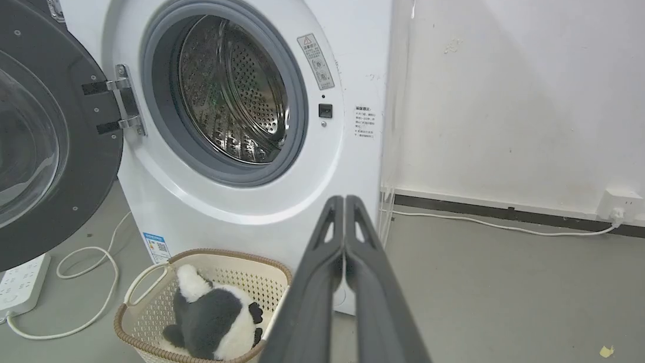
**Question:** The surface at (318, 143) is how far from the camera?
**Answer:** It's roughly 49.2 cm from the lens.

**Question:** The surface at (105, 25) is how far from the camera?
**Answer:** It's roughly 51.4 cm from the lens.

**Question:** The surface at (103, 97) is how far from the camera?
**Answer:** It's roughly 54.3 cm from the lens.

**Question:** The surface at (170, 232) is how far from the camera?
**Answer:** It's roughly 71.2 cm from the lens.

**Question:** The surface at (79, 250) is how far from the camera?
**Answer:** It's roughly 92.9 cm from the lens.

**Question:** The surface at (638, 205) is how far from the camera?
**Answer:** It's roughly 77.4 cm from the lens.

